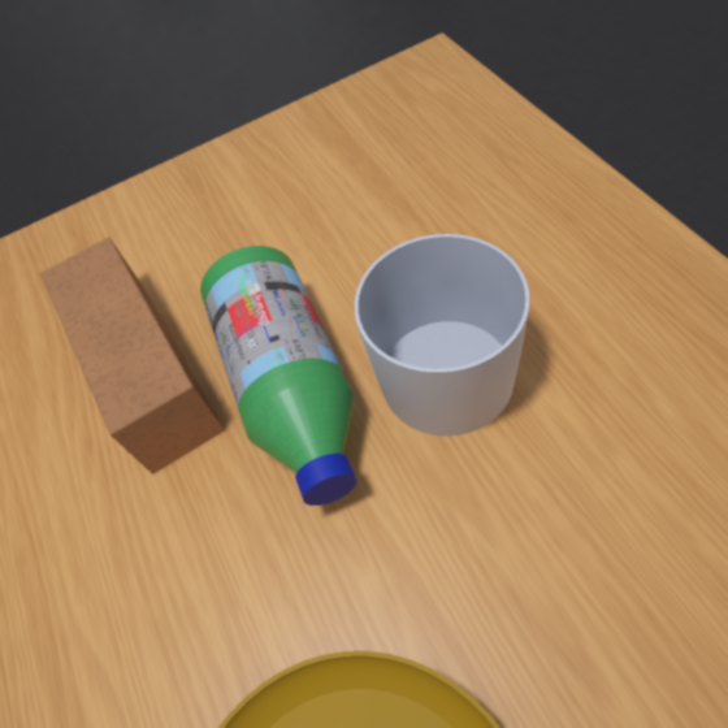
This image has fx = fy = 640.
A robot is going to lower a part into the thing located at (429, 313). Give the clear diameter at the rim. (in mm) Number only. 86
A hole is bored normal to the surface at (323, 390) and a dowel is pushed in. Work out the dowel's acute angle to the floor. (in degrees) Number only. 44
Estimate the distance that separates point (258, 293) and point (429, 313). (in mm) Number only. 109
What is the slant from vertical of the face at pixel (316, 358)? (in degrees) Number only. 49
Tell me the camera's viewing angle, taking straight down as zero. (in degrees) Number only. 34
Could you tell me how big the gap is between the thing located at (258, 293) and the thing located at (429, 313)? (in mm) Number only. 16
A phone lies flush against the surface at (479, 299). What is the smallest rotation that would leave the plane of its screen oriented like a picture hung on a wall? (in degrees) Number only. 3
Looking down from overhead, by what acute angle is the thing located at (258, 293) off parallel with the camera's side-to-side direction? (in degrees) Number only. 68
